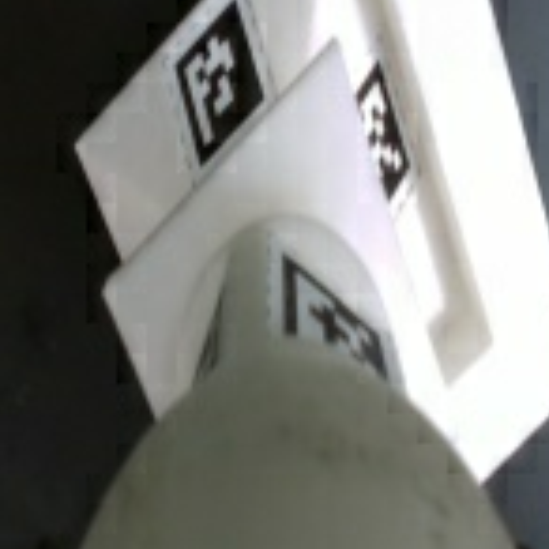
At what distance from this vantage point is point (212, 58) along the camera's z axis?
0.17m

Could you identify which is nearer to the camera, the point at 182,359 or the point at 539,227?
the point at 182,359

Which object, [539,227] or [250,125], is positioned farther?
[539,227]

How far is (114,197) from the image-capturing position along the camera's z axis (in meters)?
0.18

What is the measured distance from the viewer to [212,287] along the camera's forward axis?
0.431 ft

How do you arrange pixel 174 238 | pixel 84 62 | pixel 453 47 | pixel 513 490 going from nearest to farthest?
pixel 174 238 < pixel 453 47 < pixel 84 62 < pixel 513 490

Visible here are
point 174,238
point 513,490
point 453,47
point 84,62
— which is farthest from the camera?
point 513,490

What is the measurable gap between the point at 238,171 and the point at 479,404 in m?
0.09

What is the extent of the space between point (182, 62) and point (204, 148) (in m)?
0.02

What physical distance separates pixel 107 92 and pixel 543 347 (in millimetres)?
132

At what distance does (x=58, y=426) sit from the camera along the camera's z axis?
0.19m

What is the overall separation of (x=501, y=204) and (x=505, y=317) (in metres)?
0.02

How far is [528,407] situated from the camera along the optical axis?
173mm

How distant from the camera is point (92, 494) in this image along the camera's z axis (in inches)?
7.84

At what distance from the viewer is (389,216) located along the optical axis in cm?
13.6

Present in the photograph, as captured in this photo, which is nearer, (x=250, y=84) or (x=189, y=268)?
(x=189, y=268)

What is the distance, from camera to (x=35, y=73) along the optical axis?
0.18m

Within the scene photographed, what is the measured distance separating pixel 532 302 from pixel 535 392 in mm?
16

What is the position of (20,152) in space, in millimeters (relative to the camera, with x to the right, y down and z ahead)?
(-78, -21, 179)

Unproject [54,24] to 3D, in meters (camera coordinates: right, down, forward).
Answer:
(-0.065, -0.042, 0.174)

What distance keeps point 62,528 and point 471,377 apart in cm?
13.6

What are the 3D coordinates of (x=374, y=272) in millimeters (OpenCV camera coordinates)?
(23, 0, 137)

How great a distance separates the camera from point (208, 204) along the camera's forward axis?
129 millimetres
